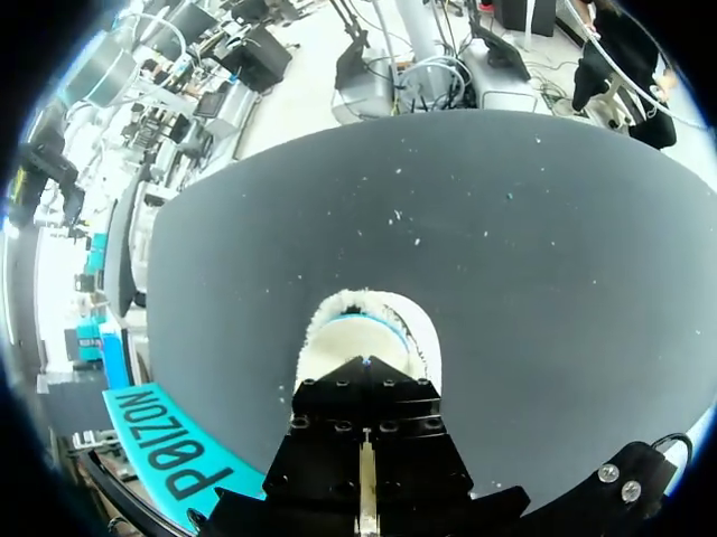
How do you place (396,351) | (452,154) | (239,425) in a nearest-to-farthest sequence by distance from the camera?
(396,351)
(452,154)
(239,425)

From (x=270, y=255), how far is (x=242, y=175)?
0.125 m

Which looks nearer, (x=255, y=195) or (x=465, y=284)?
(x=465, y=284)

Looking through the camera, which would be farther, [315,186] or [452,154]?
[315,186]

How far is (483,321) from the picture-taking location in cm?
14.3

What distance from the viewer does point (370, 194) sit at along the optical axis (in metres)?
0.177

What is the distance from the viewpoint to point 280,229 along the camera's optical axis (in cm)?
20.7

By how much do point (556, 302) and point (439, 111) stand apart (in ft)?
0.588

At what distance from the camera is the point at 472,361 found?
0.143 meters

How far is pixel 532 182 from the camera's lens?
5.27 inches

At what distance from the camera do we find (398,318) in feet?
0.402

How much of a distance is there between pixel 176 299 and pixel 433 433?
1.289 feet

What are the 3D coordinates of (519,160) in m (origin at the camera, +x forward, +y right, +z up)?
(0.138, 0.114, 0.089)

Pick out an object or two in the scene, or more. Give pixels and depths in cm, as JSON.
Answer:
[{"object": "shoe", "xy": [364, 337], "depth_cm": 11.9}]

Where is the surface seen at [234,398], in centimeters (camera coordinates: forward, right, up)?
(22.1, -16.0, -14.5)

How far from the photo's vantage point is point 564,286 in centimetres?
12.3

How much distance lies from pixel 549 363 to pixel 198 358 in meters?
0.387

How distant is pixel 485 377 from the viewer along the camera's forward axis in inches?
5.46
